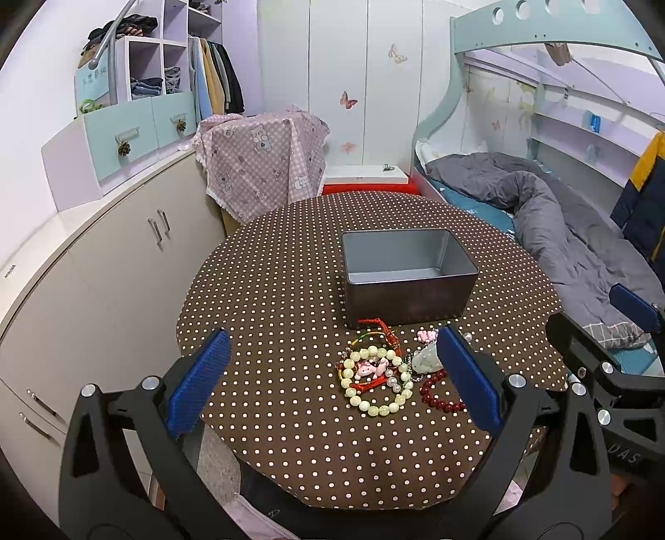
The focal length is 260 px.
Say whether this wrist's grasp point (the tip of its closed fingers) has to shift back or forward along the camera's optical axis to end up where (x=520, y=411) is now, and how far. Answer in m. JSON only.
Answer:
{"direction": "back", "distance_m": 0.084}

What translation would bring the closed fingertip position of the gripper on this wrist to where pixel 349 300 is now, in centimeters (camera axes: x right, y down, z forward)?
(1.6, 0.8, 11.6)

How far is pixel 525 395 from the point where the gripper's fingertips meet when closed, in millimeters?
97

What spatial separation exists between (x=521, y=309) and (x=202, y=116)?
4.751 feet

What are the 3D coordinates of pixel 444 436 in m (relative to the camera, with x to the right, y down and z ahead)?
(0.095, 0.153, 0.164)

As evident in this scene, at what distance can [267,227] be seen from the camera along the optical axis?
451 millimetres

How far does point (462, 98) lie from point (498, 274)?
1785 mm

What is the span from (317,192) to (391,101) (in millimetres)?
853

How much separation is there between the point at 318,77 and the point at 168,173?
1.210 metres

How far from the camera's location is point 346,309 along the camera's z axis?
0.259 meters

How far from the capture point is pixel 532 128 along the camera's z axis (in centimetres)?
148.1

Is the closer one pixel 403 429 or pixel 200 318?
pixel 403 429

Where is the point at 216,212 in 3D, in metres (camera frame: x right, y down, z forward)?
(-0.609, -0.233, 1.232)

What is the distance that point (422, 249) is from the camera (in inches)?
12.75

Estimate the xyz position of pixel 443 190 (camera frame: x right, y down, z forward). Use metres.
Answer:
(0.632, -0.381, 1.350)

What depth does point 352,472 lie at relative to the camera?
147 millimetres

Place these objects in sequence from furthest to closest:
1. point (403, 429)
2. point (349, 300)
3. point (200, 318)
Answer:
point (200, 318) → point (349, 300) → point (403, 429)

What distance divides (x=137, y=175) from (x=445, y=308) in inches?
39.44

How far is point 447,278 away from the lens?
0.235 metres

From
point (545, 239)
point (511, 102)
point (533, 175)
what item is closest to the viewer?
point (545, 239)

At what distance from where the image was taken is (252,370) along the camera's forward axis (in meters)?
0.228

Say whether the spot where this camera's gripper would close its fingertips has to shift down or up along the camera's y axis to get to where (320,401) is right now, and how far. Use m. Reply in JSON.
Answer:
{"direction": "down", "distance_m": 0.094}

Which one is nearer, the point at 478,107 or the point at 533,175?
the point at 533,175

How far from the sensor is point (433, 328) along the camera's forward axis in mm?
266

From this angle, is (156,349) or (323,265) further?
(156,349)

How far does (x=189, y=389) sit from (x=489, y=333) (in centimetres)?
29.6

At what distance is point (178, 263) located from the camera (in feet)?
2.893
